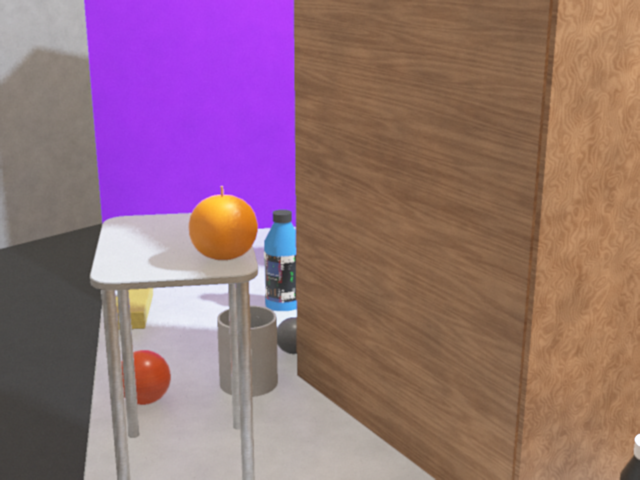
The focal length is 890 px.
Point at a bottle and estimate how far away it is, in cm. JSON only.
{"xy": [280, 263], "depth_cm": 134.8}
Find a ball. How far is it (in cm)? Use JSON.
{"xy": [150, 376], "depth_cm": 106.8}
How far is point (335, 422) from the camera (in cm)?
106.0
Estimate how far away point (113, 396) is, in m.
0.833
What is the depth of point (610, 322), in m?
0.851
